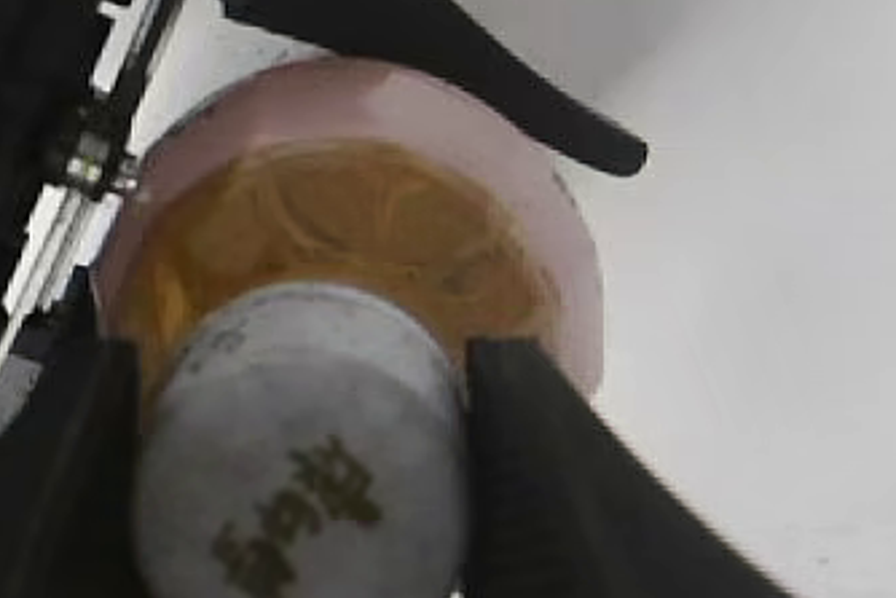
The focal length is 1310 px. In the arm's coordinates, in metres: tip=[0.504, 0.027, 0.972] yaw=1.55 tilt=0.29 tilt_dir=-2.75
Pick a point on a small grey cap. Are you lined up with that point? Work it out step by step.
Small grey cap: pixel (299, 475)
Spot straight below the gripper: (307, 445)
Gap right in the image: about 0.001 m
Gap up in the image: about 0.004 m
Image right, in the arm's axes = (cos(yaw), sin(yaw)) = (cos(1.55), sin(1.55)) = (0.021, 1.000)
Image up, in the arm's axes = (-sin(yaw), cos(yaw)) = (-1.000, 0.021)
Move = gap right * image right + gap up * image up = 0.001 * (0.021, 1.000) + 0.004 * (-1.000, 0.021) = (-0.004, 0.001) m
Goal = tip + move = (0.504, 0.027) + (-0.004, 0.001) = (0.500, 0.028) m
Length of the move = sqrt((-0.004)^2 + 0.001^2) = 0.004 m
Lined up (within 0.02 m)? 0.004 < 0.02, so yes
